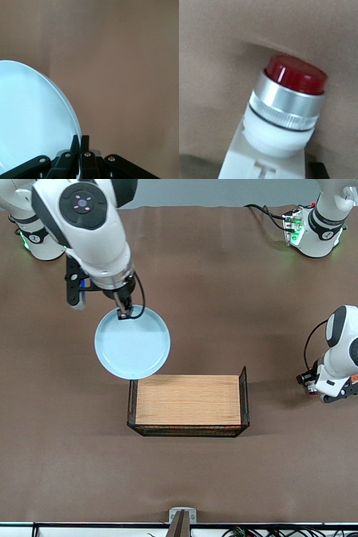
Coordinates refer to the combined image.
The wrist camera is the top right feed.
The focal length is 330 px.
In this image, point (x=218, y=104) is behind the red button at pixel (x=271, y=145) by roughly 1.2 inches.
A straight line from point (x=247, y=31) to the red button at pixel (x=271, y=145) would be 2.0 inches long.
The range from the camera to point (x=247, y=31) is 5.5 inches.
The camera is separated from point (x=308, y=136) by 5.0 inches.
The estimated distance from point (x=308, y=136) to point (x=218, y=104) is 1.9 inches.
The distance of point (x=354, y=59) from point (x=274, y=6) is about 1.6 inches.
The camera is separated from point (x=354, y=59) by 5.6 inches.
